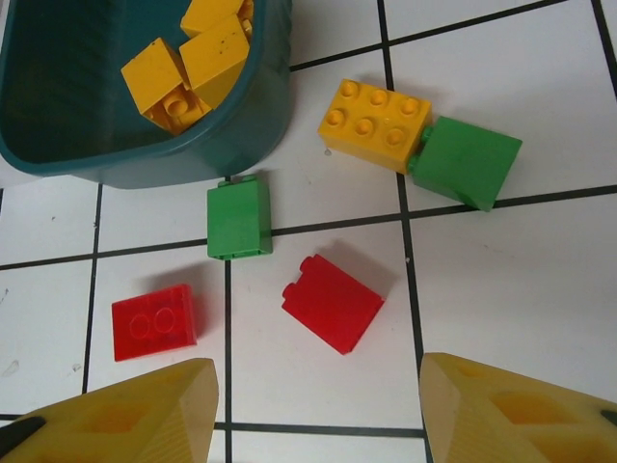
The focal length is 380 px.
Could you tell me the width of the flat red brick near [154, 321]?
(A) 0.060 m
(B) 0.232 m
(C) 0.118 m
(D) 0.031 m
(D)

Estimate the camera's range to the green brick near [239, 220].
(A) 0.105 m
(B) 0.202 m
(B)

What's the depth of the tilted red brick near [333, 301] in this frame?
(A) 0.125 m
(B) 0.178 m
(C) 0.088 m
(B)

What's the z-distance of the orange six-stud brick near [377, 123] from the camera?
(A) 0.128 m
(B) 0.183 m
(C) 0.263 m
(B)

